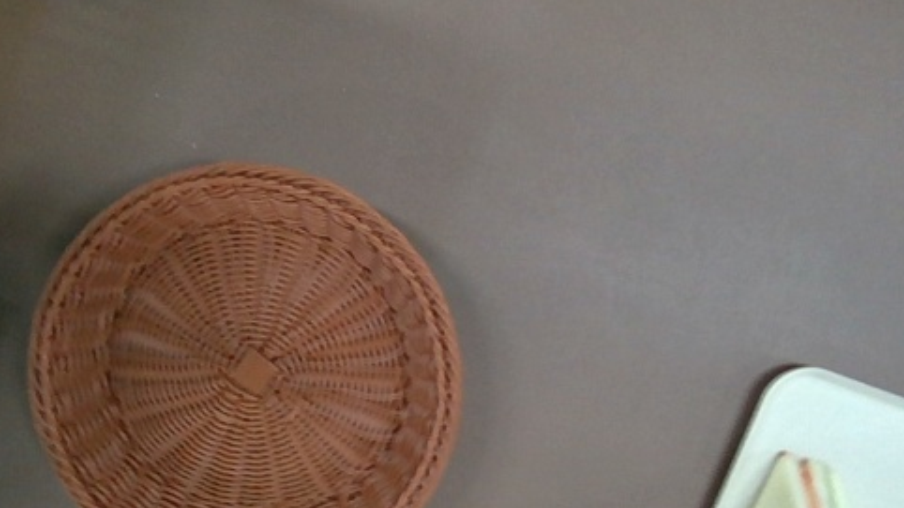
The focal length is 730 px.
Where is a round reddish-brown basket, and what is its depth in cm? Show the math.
Position in the image: (246, 362)
Edges: (30, 376), (460, 376)
Apparent size = 460 - 30 = 430 px
Physical size ≈ 28.9 cm
Depth = focal length × physical size / apparent size = 730 × 28.9 / 430 = 49.1 cm
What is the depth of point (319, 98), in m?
0.52
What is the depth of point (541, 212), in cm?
52.3
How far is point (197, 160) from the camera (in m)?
0.52
